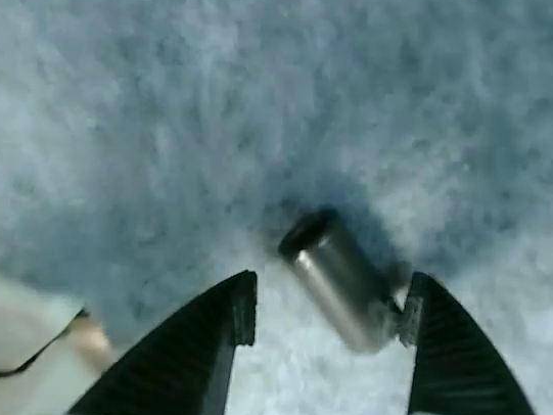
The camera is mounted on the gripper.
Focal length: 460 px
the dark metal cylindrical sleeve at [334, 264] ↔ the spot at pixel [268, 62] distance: 5.1 centimeters
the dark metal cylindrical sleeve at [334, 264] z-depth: 11.5 centimeters
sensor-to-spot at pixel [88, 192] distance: 12.9 centimeters
